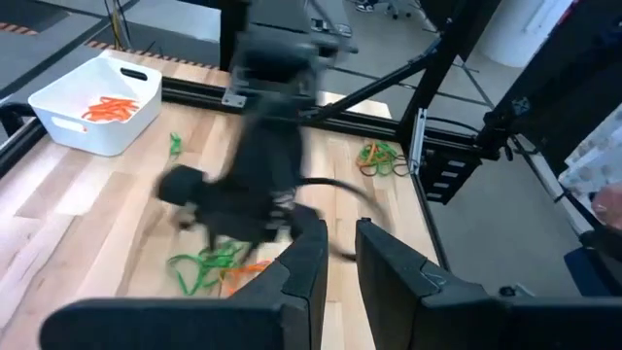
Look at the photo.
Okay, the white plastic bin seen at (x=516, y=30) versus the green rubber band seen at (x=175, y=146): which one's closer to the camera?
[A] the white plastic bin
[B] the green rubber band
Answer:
[B]
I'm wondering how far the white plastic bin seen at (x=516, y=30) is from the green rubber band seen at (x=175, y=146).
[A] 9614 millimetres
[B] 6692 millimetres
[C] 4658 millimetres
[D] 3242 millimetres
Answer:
[C]
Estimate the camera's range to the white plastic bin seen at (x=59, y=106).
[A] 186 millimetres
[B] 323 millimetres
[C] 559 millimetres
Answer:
[C]
